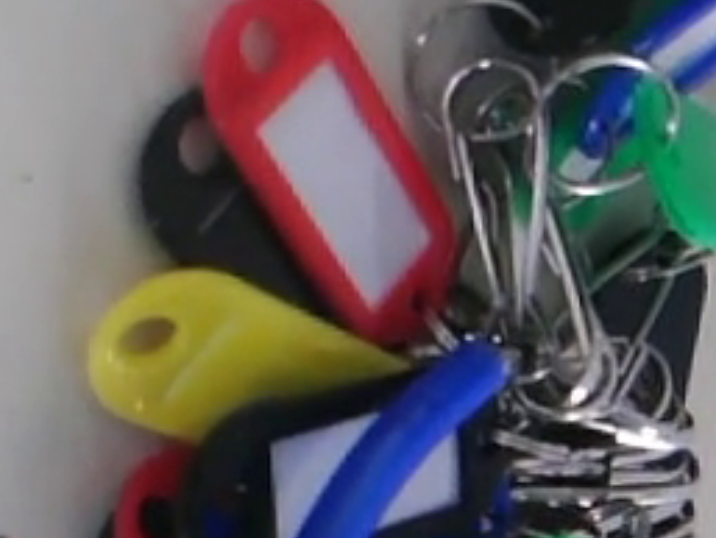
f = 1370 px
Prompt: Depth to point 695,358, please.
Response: approximately 22.1 cm

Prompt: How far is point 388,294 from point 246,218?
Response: approximately 2.1 cm

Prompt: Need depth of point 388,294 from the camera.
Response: approximately 16.6 cm

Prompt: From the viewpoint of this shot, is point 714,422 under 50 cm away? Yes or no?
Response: yes

